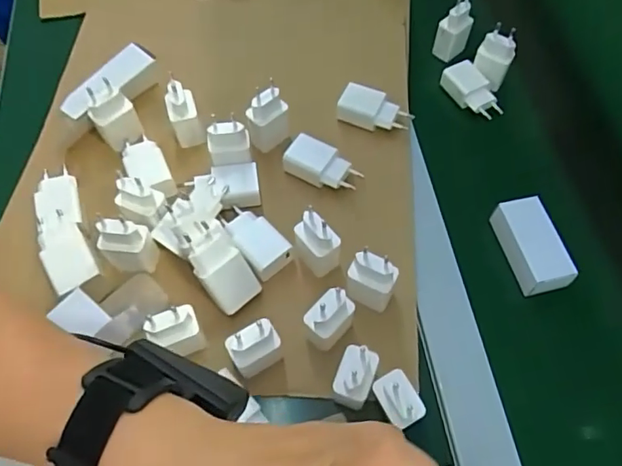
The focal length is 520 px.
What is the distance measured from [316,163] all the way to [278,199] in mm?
69

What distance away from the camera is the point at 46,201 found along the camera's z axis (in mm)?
494

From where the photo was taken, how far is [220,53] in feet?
2.377

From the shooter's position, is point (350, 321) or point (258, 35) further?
point (258, 35)

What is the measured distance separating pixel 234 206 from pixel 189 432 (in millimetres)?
304

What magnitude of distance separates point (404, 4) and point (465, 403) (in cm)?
56.7

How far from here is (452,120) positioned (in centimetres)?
62.5

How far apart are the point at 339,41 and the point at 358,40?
1.00 inches

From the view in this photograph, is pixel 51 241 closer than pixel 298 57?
Yes

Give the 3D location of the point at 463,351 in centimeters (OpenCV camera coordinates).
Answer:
(22.7, 17.5, 76.6)

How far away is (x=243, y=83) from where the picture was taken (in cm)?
75.2

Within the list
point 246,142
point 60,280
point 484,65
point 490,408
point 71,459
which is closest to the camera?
point 71,459

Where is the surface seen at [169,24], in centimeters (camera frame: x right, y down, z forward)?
(-19.0, -28.1, 71.3)

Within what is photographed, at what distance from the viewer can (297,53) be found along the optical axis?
715 millimetres

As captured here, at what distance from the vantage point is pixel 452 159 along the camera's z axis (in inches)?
24.84

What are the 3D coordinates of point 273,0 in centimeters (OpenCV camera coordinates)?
(-4.9, -30.8, 69.3)

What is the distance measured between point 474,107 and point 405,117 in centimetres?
9.5

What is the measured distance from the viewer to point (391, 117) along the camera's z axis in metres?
0.558

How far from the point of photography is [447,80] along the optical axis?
60.5cm

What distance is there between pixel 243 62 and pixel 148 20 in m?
0.139

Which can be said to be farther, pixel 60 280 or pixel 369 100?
pixel 369 100

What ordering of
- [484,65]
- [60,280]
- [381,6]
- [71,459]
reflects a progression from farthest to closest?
[381,6] → [484,65] → [60,280] → [71,459]

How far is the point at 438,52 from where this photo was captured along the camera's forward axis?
2.116 ft
